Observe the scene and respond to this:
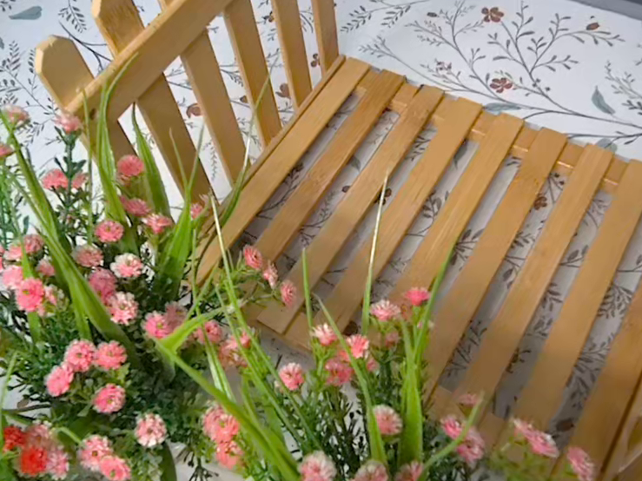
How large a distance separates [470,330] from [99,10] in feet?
0.808

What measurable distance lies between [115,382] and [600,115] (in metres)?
0.386

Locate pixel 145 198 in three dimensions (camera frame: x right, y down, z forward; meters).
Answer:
(-0.078, -0.015, 0.275)

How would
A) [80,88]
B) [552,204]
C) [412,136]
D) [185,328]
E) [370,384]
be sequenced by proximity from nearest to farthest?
1. [370,384]
2. [185,328]
3. [80,88]
4. [552,204]
5. [412,136]

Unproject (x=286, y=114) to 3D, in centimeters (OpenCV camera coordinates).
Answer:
(-2.5, -8.8, 48.2)

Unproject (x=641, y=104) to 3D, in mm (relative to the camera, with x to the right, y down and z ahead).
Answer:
(240, -92, 437)

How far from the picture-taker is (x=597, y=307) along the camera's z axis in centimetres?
32.8

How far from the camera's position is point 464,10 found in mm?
521

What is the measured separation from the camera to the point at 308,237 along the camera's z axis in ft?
1.328

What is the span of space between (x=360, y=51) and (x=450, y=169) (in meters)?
0.144

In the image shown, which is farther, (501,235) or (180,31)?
(501,235)

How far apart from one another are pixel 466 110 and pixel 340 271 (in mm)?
149

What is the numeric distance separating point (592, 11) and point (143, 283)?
0.440 meters

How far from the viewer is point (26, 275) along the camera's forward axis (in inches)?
8.36

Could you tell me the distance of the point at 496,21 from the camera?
0.508 meters

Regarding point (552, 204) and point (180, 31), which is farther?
point (552, 204)

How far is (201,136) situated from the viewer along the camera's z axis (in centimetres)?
47.9

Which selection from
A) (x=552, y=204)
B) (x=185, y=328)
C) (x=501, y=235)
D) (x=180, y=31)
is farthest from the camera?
(x=552, y=204)

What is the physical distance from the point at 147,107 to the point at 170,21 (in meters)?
0.042

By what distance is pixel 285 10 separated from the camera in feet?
1.329

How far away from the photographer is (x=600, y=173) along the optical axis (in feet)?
1.250

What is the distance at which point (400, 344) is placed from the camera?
0.192m
